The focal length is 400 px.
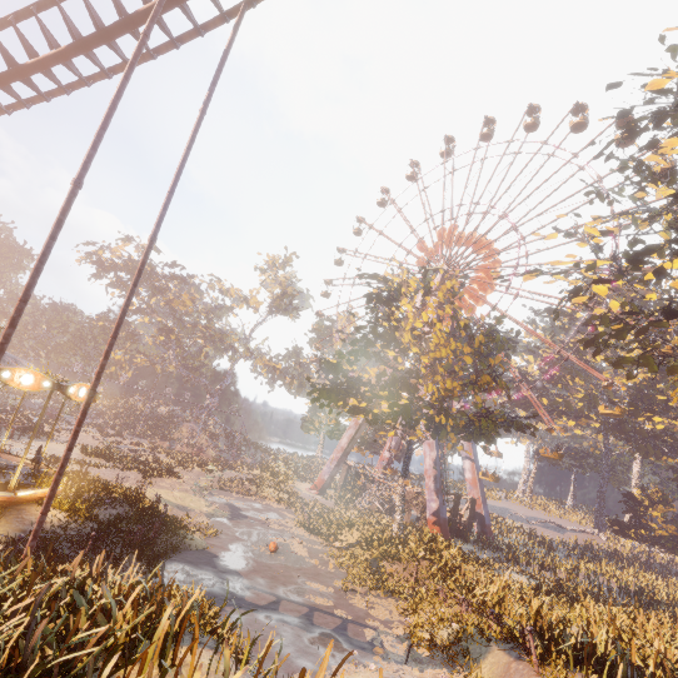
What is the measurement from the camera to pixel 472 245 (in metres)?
47.2

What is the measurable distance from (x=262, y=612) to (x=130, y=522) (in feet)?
20.4

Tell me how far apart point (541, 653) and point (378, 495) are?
28477mm

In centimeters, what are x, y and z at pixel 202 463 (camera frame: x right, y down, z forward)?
(-1357, 1236, 3860)

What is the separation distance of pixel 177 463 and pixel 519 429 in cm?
2878

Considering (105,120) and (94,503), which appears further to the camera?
(94,503)

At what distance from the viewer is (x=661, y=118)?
2154 cm

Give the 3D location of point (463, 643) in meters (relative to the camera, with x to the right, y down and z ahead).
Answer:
(3.90, 9.65, 12.63)

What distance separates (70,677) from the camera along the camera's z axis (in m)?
5.03

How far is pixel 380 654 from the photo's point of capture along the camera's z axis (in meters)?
12.1

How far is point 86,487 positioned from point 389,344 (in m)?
17.0

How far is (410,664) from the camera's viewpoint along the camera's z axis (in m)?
12.3

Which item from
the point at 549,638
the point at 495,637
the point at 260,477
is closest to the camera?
the point at 549,638

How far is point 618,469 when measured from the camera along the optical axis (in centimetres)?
7941

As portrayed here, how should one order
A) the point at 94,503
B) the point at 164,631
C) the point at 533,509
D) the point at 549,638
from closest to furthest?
the point at 164,631 → the point at 549,638 → the point at 94,503 → the point at 533,509

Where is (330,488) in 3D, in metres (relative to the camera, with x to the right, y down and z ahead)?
(-1.09, 18.20, 48.03)

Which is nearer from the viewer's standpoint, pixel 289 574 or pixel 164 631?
pixel 164 631

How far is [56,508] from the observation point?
1313 cm

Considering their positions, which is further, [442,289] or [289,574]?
[442,289]

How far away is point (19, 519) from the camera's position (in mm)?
11740

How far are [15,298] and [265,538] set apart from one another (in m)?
78.4

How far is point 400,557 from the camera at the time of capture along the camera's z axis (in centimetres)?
2105

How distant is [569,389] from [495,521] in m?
22.1
